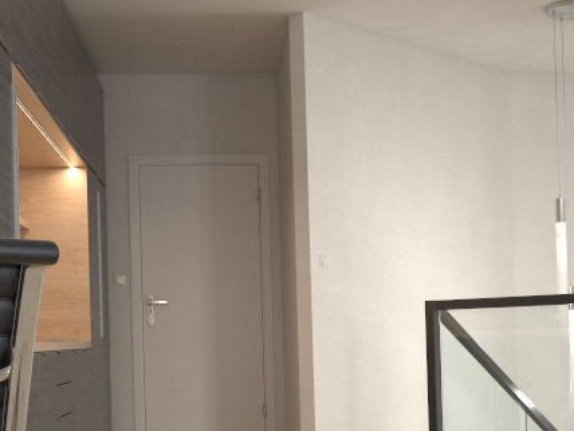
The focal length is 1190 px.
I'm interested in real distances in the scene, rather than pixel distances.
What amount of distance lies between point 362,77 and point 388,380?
186 cm

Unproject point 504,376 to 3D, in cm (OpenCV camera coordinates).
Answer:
(106, 78, 571)

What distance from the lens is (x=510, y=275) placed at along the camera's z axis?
845 centimetres

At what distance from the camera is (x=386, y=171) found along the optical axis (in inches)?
293

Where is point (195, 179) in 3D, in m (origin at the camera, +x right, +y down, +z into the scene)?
(-0.64, -0.25, 8.42)

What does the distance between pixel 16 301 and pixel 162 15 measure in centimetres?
529

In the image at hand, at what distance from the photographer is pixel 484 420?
18.9 ft

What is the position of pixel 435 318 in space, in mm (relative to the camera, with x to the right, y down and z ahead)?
(753, 523, 5989)

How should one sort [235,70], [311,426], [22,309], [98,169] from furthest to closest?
[235,70], [98,169], [311,426], [22,309]

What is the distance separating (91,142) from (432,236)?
2.24 meters

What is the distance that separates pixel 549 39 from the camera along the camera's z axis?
25.2 ft

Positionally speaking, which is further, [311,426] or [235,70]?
[235,70]

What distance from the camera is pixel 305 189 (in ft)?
22.5

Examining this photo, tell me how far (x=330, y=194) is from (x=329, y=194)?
0.01 m

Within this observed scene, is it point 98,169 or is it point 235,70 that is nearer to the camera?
point 98,169

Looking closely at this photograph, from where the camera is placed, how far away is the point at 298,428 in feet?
22.9

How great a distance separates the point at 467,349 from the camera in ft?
19.2

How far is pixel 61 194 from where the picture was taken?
281 inches

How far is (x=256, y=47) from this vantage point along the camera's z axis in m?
7.77

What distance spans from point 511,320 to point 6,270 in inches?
164

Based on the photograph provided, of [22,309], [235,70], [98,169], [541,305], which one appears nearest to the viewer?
[22,309]

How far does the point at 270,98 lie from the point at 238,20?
1.44 metres

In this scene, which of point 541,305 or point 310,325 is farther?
point 310,325
